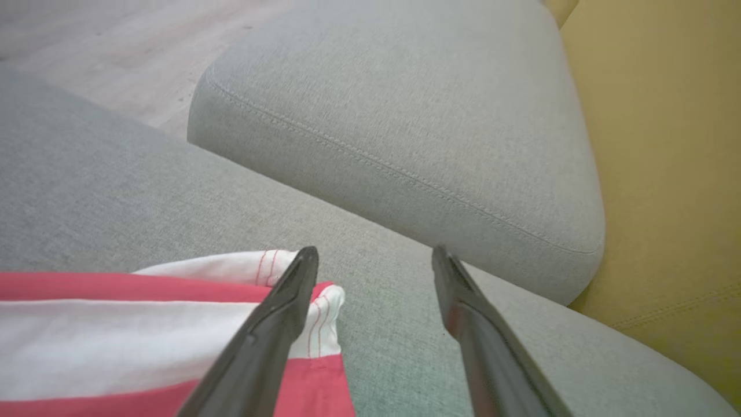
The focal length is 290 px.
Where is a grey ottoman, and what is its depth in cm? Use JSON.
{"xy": [406, 116], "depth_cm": 32.9}
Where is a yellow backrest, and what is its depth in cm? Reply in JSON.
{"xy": [665, 174], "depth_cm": 35.0}
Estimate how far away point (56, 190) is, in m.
0.16
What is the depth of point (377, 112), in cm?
32.4
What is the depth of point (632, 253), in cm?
34.8
